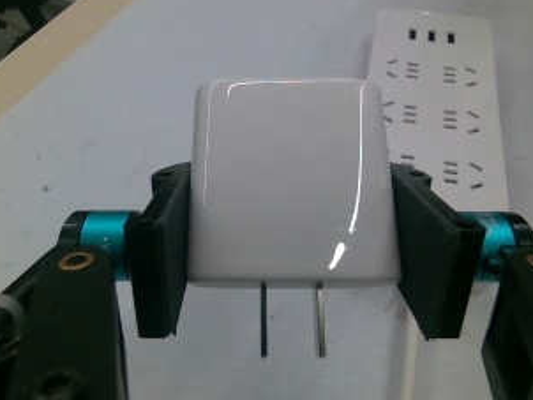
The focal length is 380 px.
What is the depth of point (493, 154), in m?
0.23
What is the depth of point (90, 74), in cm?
34.5
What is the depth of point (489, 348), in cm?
7.4
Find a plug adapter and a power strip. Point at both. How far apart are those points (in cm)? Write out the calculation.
Plug adapter: pixel (292, 215), depth ≈ 9.1 cm
Power strip: pixel (433, 73), depth ≈ 27.2 cm
Difference across the image ≈ 14.9 cm
Depth difference = 27.2 - 9.1 = 18.1 cm
Distance = √(difference across the image² + depth difference²) = √(14.9² + 18.1²) = 23.4 cm
